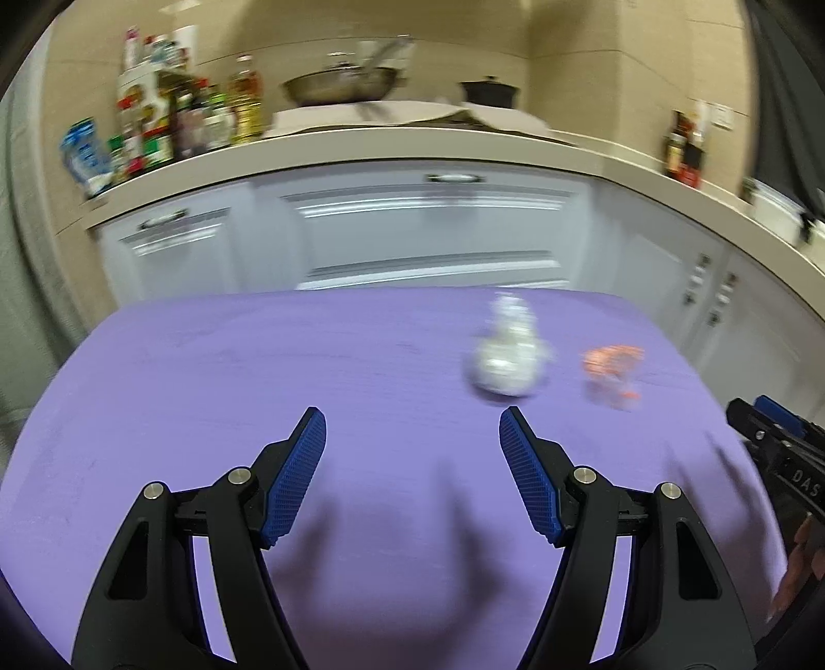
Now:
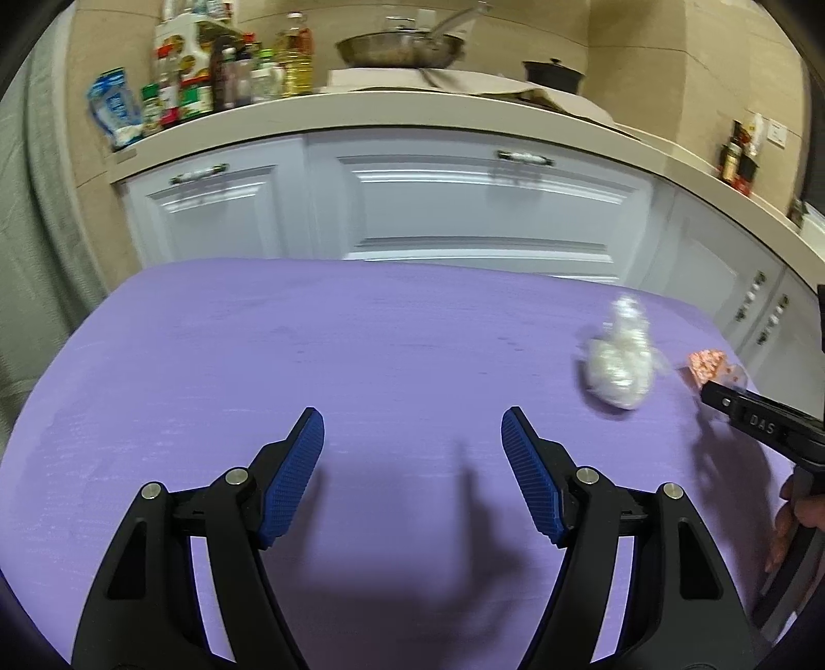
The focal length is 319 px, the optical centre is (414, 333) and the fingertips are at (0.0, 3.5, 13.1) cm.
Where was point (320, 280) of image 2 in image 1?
[278, 309]
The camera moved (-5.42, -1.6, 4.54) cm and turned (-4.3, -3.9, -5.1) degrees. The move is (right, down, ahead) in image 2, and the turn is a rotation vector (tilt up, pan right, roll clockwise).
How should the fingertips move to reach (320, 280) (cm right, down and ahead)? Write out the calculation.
Match in image 1: (278, 309)
Lens distortion: too large to triangulate
Estimated depth ≈ 28.4 cm
Right of the camera ≈ -8.7 cm
Down from the camera ≈ -4.9 cm
From the fingertips = (right, down, depth) − fingertips = (-8.7, -4.9, 28.4) − (0.0, 3.5, 13.1) = (-8.7, -8.4, 15.3) cm
Would closing now pinch that exact spot? no
